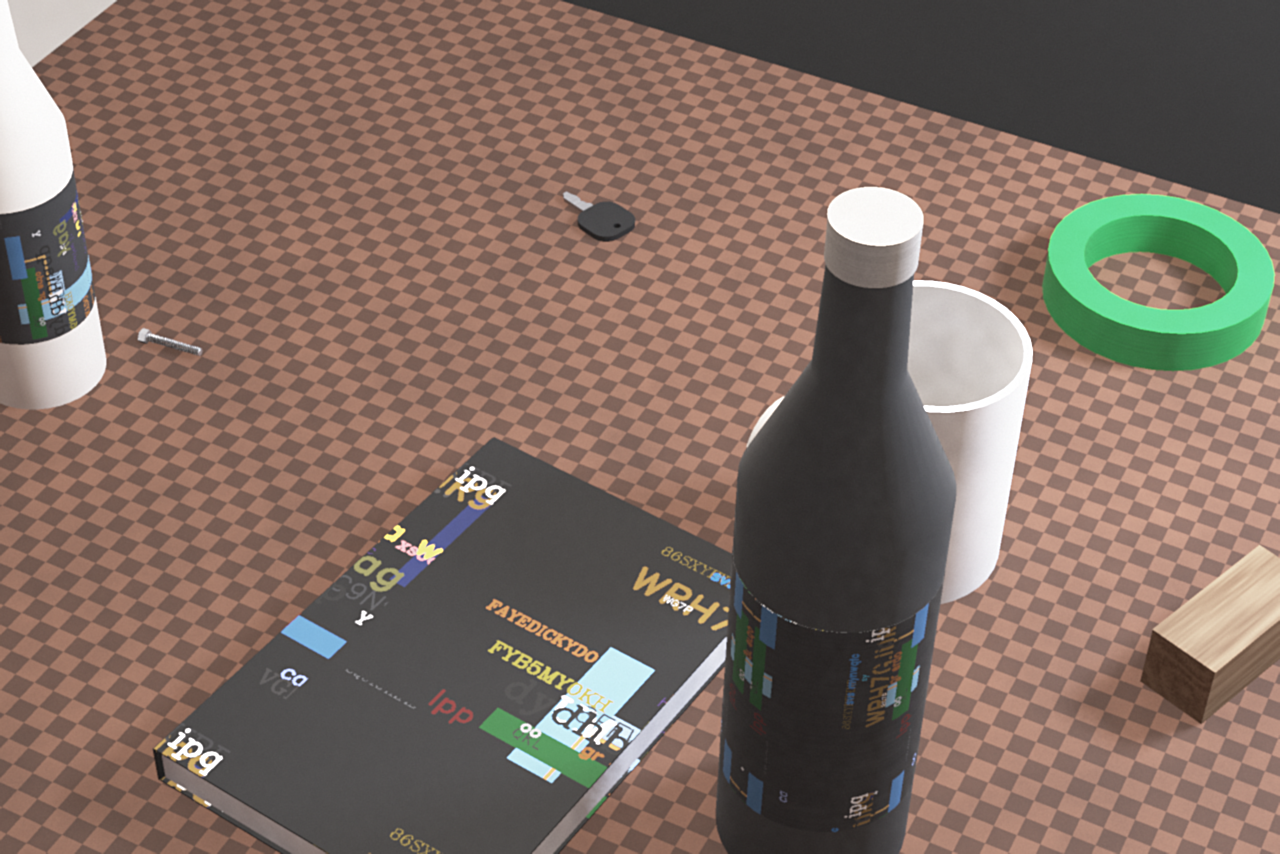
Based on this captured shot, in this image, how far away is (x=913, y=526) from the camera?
0.801m

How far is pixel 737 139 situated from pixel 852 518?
535mm

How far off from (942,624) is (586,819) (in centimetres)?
18.7

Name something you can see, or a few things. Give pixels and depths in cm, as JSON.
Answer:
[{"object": "key", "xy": [602, 218], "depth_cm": 123.4}, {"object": "book", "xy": [466, 675], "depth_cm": 97.8}]

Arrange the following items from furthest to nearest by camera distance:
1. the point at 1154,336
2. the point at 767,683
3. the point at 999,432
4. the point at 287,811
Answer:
the point at 1154,336 → the point at 999,432 → the point at 287,811 → the point at 767,683

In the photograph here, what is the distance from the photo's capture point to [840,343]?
768 mm

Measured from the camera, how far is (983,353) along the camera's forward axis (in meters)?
1.031

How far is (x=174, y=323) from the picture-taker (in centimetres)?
117.0

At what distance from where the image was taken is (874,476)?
0.789 meters

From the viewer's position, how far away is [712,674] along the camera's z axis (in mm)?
1006

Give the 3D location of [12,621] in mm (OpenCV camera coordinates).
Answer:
(-269, 83, 1022)

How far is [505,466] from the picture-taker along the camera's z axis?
107.0 cm

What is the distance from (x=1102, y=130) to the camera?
1.544 metres

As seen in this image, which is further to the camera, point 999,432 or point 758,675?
point 999,432

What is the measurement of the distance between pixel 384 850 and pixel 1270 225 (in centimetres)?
60.5

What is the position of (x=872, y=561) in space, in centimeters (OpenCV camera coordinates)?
(7.8, 4.5, 80.0)

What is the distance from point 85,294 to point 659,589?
1.010ft

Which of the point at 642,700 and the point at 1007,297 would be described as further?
the point at 1007,297
